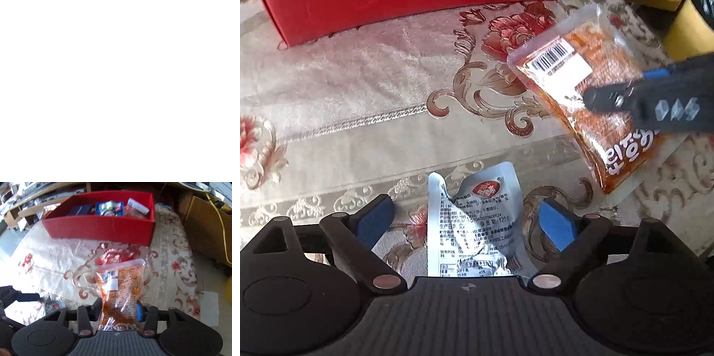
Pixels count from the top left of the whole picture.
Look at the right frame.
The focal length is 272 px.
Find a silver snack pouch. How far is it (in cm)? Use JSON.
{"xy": [475, 221], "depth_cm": 14.5}
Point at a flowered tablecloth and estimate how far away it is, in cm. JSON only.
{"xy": [342, 97], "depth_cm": 18.5}
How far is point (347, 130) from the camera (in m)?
0.174
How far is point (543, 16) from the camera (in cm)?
24.1
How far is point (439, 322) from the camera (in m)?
0.047
